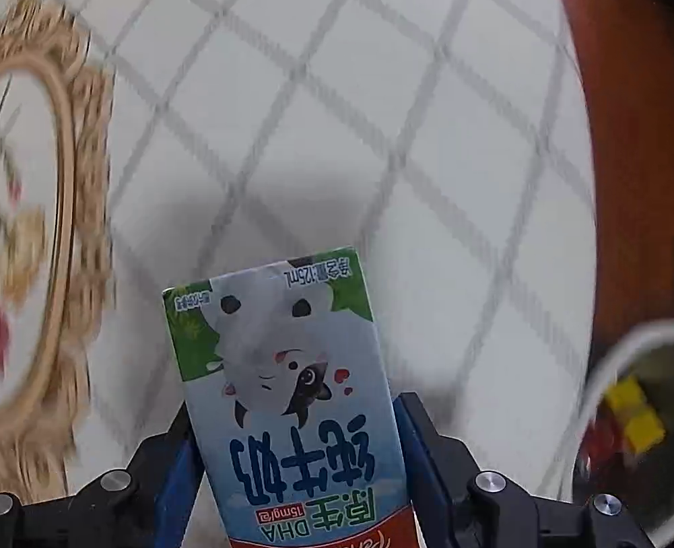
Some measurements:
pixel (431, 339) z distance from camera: 18.1 centimetres
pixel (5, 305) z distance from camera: 20.3 centimetres
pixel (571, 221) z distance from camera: 18.1 centimetres
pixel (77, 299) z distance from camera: 19.8 centimetres
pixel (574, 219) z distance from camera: 18.1 centimetres
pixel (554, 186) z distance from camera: 18.4 centimetres
